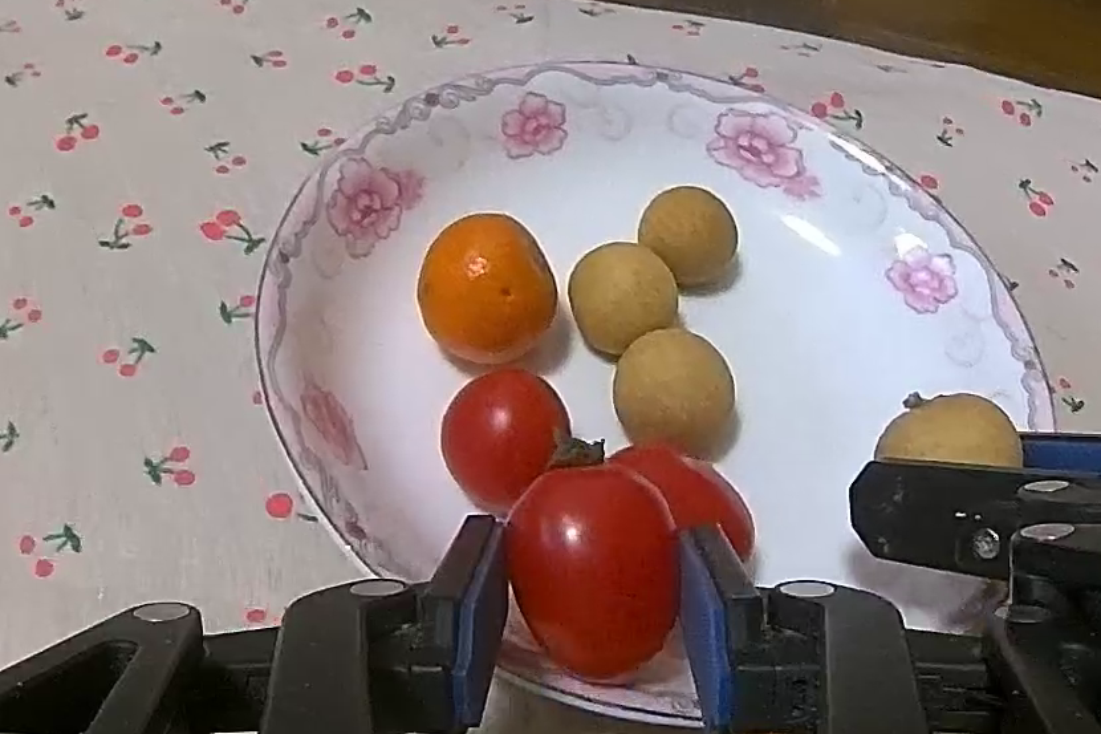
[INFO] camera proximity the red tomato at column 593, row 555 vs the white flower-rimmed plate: The red tomato.
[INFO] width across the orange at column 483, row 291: 0.03 m.
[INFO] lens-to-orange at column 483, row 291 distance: 0.22 m.
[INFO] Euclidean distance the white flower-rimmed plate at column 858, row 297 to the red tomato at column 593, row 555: 0.15 m.
